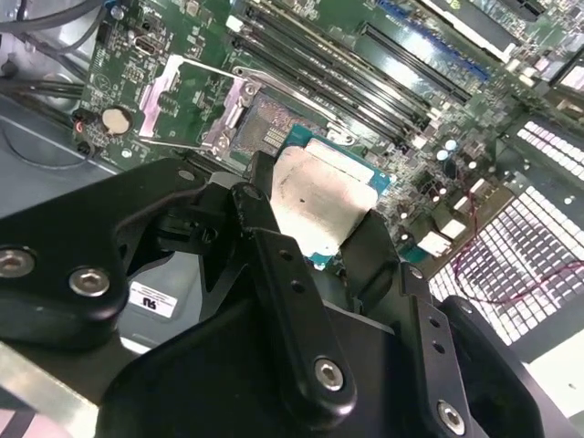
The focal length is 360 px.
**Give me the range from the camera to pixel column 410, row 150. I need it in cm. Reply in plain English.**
Judging by eye, pixel column 410, row 150 is 26.1 cm from the camera.

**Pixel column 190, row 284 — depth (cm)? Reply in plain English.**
Pixel column 190, row 284 sits 25.1 cm from the camera.

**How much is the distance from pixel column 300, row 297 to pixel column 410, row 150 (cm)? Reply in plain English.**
The real-world distance between pixel column 300, row 297 and pixel column 410, row 150 is approximately 21.2 cm.

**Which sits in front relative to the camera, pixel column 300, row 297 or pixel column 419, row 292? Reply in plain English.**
Between pixel column 419, row 292 and pixel column 300, row 297, the nearer to the camera turns out to be pixel column 300, row 297.

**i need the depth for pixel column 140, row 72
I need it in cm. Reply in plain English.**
The camera depth at pixel column 140, row 72 is 26.0 cm.

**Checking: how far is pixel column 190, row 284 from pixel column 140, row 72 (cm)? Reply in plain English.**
Measured point to point, pixel column 190, row 284 and pixel column 140, row 72 are 15.7 cm apart.

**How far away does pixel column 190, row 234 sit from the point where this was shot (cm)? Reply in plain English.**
The depth of pixel column 190, row 234 is 10.6 cm.

